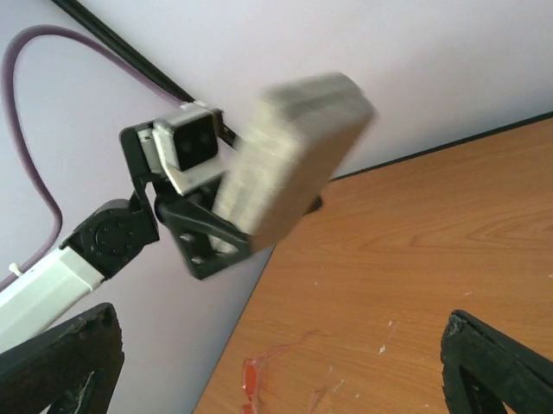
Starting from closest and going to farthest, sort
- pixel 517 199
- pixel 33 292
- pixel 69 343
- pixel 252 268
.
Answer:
pixel 69 343
pixel 33 292
pixel 517 199
pixel 252 268

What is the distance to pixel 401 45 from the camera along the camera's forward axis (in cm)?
52.9

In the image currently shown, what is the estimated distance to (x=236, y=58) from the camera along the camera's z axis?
704 mm

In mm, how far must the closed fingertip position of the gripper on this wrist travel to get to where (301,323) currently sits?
574

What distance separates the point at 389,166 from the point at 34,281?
64.7 centimetres

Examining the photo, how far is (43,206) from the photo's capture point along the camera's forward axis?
2.253ft

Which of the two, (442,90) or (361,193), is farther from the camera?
(361,193)

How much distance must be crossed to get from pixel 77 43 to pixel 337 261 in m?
0.766

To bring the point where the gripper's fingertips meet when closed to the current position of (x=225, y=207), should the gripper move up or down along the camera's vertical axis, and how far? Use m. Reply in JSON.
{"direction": "up", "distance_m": 0.031}

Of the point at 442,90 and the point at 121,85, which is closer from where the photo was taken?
the point at 442,90

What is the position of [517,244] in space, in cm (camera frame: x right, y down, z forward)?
(30.0, 4.9, 41.6)

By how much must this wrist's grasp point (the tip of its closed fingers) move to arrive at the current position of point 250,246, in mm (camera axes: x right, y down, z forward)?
(-19, -5, 132)

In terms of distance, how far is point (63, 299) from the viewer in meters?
0.333

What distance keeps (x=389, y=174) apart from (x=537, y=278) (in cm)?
36.8

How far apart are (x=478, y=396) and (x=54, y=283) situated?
36.4 cm

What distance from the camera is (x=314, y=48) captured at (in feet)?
1.980

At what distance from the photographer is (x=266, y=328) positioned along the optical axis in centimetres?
71.1

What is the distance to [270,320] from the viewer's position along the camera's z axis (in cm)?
71.7

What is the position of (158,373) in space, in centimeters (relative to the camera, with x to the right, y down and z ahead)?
(-27.0, 38.8, 77.1)

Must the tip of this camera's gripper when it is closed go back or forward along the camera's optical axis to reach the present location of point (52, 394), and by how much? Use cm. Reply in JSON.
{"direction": "back", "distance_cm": 2.5}

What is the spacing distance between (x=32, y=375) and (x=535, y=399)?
0.095 m

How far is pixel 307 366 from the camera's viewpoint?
0.558 m

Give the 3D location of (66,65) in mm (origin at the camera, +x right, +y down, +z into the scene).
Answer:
(-473, -316, 756)

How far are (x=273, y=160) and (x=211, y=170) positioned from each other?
127 millimetres

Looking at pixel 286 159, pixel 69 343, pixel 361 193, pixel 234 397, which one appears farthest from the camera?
pixel 361 193

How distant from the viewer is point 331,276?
0.653m
